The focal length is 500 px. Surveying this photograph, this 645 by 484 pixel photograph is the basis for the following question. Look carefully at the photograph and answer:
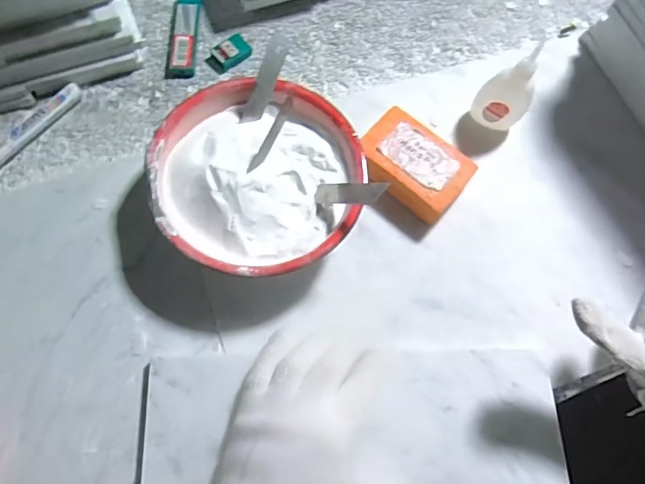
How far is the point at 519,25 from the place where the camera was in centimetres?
52.8

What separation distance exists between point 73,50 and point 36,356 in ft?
0.877

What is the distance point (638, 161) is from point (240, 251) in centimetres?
37.6

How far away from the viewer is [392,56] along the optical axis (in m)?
0.505

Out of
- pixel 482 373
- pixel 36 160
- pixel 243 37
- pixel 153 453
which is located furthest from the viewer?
pixel 243 37

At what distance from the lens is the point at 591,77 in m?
0.498

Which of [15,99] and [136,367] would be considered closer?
[136,367]

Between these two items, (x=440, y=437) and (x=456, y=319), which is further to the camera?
(x=456, y=319)

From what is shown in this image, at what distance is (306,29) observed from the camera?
1.672 ft

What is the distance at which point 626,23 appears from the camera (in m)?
0.465

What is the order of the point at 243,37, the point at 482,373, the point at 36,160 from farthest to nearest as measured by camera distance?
the point at 243,37
the point at 36,160
the point at 482,373

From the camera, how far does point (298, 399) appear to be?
1.095 ft

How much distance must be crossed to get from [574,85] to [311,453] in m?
0.424

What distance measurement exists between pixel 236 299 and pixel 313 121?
0.161 metres

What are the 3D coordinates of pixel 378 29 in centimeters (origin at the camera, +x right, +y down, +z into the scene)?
(5.8, -21.9, 51.4)

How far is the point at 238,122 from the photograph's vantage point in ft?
1.346

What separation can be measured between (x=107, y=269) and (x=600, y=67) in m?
0.505

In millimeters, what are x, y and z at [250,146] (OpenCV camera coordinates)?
(-58, -77, 398)

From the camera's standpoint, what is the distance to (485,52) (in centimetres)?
51.4

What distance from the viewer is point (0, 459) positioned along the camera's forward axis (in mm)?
345

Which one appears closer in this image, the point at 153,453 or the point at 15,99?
the point at 153,453

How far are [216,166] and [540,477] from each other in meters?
0.329

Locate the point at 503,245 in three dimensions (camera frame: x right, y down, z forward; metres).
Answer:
(0.158, 0.003, 0.438)
